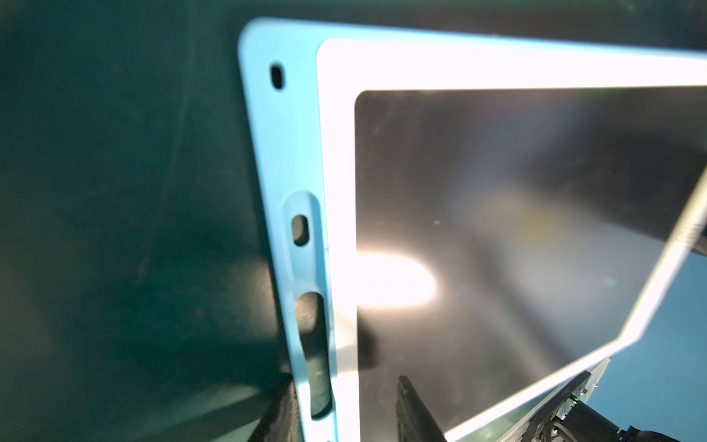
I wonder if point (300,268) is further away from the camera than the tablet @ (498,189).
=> no
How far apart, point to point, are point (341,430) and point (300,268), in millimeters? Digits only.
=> 84
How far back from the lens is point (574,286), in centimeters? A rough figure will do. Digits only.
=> 16
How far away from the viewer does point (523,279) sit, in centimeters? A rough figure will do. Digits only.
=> 13
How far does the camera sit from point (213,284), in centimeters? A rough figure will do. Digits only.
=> 7
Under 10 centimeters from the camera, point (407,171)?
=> yes
